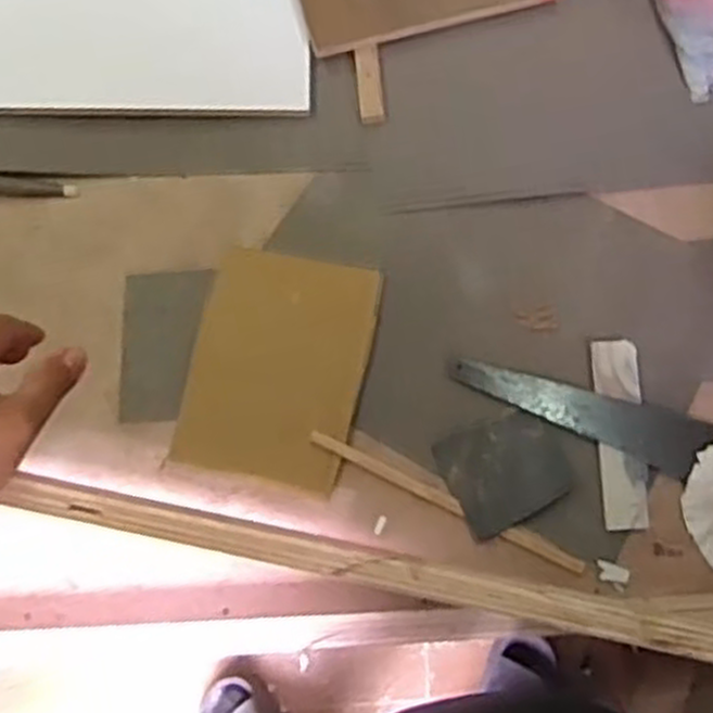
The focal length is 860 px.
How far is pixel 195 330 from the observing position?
1134 mm

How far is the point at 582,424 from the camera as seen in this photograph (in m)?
1.069

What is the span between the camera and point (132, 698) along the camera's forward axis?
1461 mm

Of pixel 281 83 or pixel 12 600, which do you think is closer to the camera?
pixel 12 600

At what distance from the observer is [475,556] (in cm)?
104.7

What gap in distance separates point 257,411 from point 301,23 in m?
0.565

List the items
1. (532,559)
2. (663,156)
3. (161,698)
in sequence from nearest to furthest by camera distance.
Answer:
(532,559)
(663,156)
(161,698)

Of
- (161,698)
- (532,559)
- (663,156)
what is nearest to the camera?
(532,559)

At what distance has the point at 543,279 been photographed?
1130mm

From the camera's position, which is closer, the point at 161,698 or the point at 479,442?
the point at 479,442

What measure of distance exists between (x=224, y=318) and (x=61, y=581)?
1.188ft

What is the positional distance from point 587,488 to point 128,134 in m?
0.779

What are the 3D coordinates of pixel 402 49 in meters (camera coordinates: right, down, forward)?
(0.066, -0.443, 1.215)

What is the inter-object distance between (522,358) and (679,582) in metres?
0.329

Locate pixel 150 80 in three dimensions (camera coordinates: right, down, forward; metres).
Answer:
(-0.287, -0.388, 1.228)

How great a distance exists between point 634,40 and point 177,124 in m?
0.669

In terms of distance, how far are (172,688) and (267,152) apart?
0.862 m

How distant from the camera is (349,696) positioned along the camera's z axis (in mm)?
1333

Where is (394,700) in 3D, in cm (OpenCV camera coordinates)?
(6.1, 50.7, 132.9)

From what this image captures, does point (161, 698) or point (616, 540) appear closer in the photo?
point (616, 540)

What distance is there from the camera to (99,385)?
1.150 m

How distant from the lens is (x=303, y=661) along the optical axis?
4.479 feet

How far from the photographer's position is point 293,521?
3.538 feet
